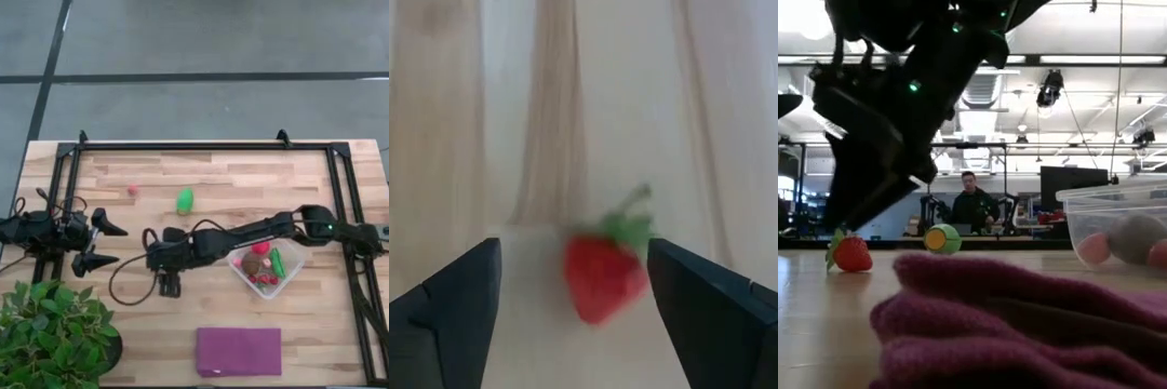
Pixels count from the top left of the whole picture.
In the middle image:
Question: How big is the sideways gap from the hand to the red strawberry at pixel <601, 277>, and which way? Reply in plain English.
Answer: Centering the tool tip on the red strawberry at pixel <601, 277> calls for a sideways translation of 0.8 centimetres right.

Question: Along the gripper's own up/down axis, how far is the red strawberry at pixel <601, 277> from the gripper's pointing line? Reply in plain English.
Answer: The up/down offset of the red strawberry at pixel <601, 277> from the tool axis, in the gripper's frame, is 1.8 centimetres down.

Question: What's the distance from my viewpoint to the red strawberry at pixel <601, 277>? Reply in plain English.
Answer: The distance from the camera to the red strawberry at pixel <601, 277> comes out to 13.0 centimetres.

